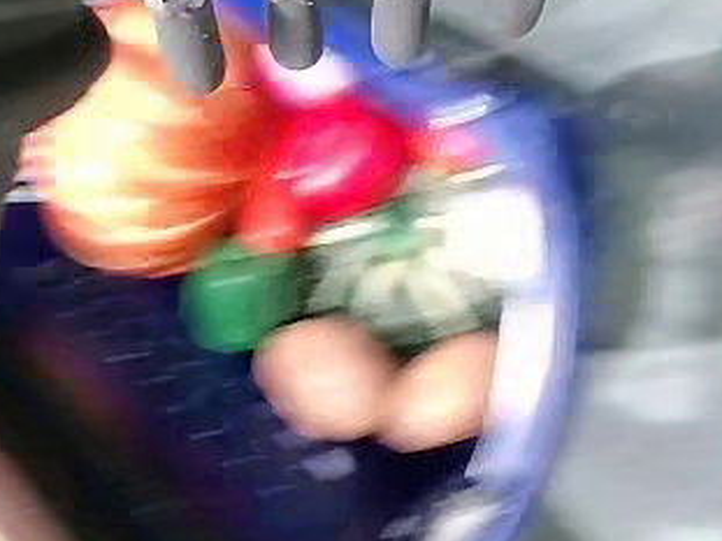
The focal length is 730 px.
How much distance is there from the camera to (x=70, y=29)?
62 mm

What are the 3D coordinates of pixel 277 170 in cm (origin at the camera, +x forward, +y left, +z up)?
(54.1, 6.2, 7.5)

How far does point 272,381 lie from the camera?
0.536 metres

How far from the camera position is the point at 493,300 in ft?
1.666

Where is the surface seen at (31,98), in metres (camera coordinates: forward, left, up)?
(0.060, 0.027, 0.014)

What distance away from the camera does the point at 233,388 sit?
21.92 inches

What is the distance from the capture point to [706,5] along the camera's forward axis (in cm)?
61.3

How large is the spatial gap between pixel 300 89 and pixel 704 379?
436 mm

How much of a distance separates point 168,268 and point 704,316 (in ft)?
1.509

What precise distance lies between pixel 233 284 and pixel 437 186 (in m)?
0.170

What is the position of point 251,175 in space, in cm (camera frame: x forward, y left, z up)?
(55.2, 8.3, 7.3)

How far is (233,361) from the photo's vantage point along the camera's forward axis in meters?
0.573

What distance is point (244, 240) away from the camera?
1.843 feet

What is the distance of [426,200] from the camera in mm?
521

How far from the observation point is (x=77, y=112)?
490 mm

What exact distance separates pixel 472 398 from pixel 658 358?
0.907 feet
